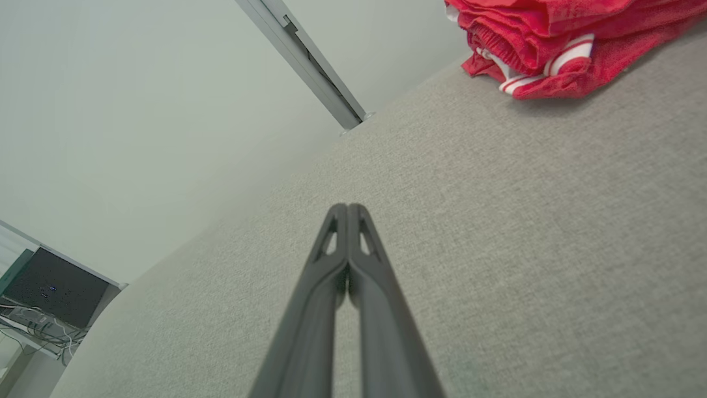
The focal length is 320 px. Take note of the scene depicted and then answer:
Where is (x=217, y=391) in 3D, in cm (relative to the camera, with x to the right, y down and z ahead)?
(-10.8, 15.2, 24.9)

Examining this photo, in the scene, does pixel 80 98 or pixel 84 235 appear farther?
pixel 84 235

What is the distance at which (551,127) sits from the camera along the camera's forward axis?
0.218m

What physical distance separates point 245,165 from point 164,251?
0.450 metres

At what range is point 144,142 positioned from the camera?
29.54 inches

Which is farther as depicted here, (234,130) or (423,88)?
(234,130)

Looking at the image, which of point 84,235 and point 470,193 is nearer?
point 470,193

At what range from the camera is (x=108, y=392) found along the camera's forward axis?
0.359 meters

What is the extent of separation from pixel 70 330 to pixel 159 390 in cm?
187.0

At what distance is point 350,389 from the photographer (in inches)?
7.24

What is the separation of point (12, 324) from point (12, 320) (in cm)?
2.4

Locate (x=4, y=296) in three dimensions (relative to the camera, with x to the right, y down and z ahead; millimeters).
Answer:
(-1579, 442, 1356)

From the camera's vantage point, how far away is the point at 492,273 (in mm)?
178

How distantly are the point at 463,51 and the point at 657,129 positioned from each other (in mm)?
536

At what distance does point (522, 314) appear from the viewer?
15.7 centimetres

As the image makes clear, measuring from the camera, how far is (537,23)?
0.206 meters

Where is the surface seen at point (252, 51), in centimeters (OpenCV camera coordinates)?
(-20.3, -29.7, 63.4)

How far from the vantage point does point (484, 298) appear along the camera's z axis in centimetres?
17.3

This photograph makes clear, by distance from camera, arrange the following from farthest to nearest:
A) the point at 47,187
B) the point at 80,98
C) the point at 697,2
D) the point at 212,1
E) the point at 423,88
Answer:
the point at 47,187 → the point at 80,98 → the point at 212,1 → the point at 423,88 → the point at 697,2

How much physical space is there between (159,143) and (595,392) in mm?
866

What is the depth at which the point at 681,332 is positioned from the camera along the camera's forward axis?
12.1cm

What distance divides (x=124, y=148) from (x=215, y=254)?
532 mm

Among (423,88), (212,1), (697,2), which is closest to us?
(697,2)
